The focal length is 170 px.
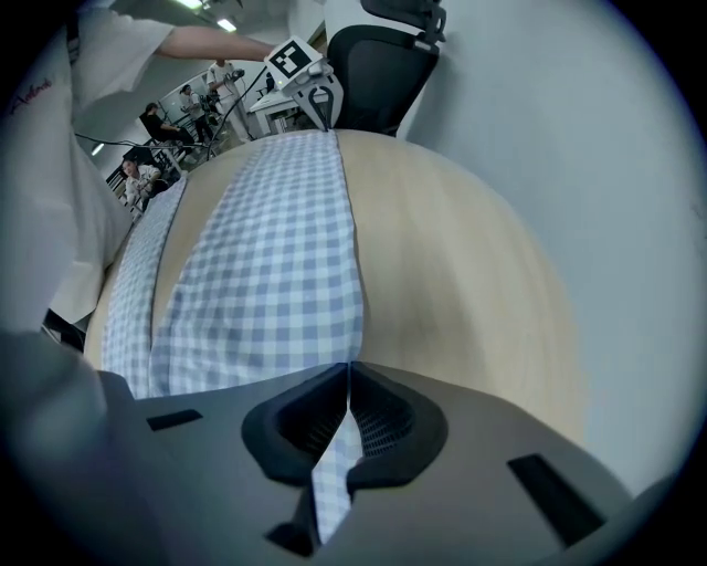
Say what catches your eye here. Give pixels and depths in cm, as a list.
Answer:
- pants [275,254]: 16.6 cm

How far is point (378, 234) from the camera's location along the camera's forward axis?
0.556 ft

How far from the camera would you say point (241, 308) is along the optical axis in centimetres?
14.3

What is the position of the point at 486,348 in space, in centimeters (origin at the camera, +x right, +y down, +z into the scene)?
(11.9, 5.9, 11.7)

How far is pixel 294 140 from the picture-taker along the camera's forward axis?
0.298 meters

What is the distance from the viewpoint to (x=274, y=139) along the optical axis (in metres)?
0.317

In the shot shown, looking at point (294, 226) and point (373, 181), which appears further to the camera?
point (373, 181)

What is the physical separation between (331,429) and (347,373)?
3.9 cm

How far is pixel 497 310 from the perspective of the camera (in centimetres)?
12.9

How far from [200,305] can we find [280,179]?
0.209 meters

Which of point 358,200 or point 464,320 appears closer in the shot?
point 464,320

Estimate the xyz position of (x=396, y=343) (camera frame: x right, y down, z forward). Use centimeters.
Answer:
(3.6, 4.9, 12.5)

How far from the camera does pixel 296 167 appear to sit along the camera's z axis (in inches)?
9.43

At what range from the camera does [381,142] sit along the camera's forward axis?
26.9 cm

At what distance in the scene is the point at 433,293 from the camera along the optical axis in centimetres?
14.0

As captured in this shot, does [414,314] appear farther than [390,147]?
No

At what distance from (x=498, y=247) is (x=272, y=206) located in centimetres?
28.7

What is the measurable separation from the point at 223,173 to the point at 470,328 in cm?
48.2
